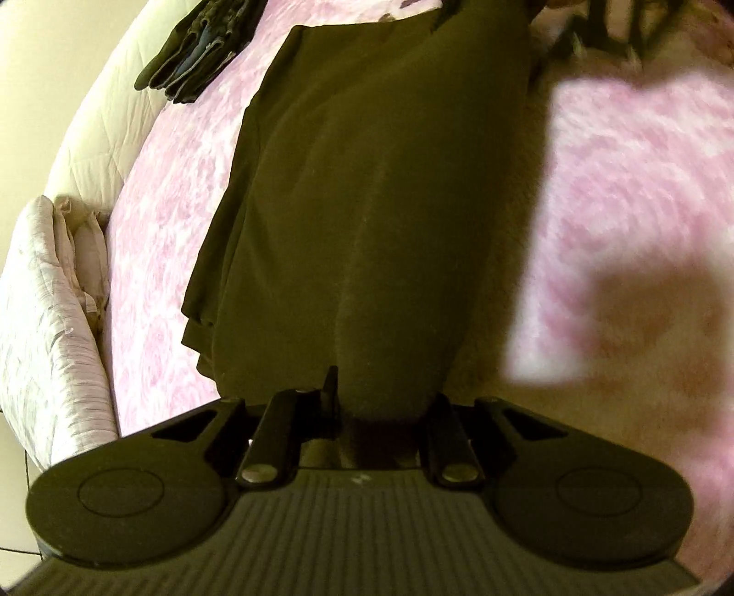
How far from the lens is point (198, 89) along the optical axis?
0.559 m

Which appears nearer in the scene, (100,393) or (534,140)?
(534,140)

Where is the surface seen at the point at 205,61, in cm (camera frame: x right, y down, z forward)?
(-31.1, -46.6, 49.6)

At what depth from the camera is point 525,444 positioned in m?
0.067

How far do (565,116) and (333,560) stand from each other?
0.702 ft

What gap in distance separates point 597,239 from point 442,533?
0.488 ft

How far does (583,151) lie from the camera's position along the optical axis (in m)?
0.142

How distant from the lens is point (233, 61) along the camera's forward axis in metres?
0.497

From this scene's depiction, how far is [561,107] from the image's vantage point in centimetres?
15.1

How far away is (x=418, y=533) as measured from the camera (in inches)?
1.81

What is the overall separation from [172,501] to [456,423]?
0.068m

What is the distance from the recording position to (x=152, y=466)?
0.056 m

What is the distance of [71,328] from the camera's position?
20.97 inches

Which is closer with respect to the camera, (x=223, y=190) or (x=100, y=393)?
(x=223, y=190)

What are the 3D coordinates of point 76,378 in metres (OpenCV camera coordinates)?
(-0.552, 0.149, 0.473)

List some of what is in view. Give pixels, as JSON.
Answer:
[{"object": "fluffy pink rose-patterned blanket", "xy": [633, 151]}]

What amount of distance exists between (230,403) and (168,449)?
28 mm

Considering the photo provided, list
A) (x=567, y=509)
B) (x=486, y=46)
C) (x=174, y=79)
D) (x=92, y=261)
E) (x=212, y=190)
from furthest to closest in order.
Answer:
(x=92, y=261)
(x=174, y=79)
(x=212, y=190)
(x=486, y=46)
(x=567, y=509)
